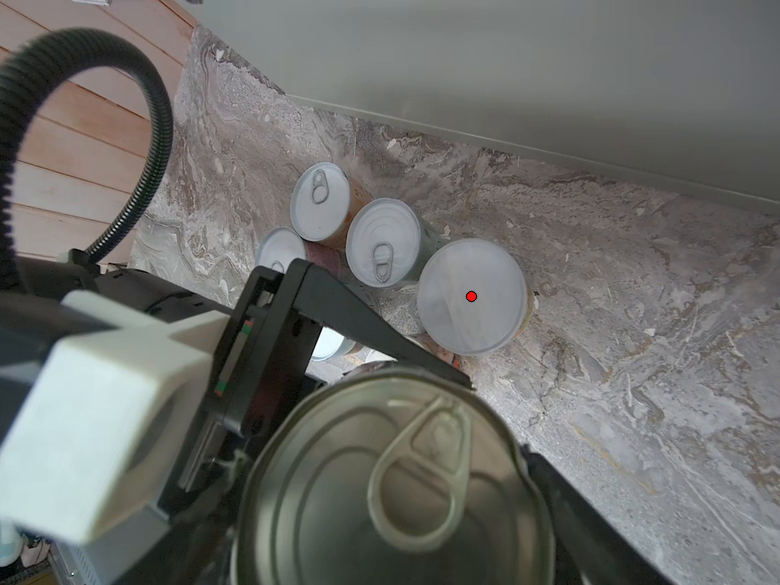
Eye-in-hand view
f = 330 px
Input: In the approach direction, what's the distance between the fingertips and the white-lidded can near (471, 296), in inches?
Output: Roughly 5.3 inches
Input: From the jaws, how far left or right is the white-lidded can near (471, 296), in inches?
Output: 2.4 inches to the right
